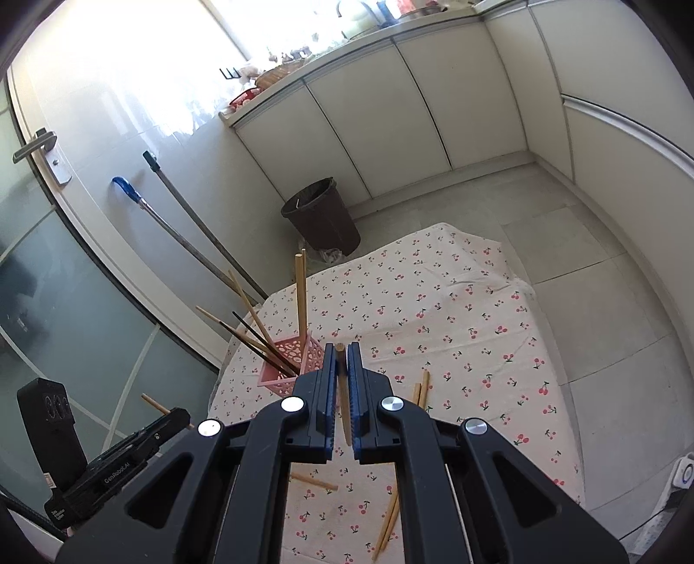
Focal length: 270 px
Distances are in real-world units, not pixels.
[request] The spot at [515, 374] is how far from the spot at [392, 80]?
[reply] Approx. 1.065 m
[request] What is the distance between the camera and the spot at [515, 374]?
[reply] Approx. 0.263 m
[request] Guess how far the spot at [446, 218] is from the lens.
[reply] Approx. 0.987 m
[request] hey which is further back, the spot at [570, 264] or the spot at [348, 250]
[reply] The spot at [348, 250]
[request] What's the range from the camera to the spot at [336, 175]?
[reply] Approx. 1.151 m
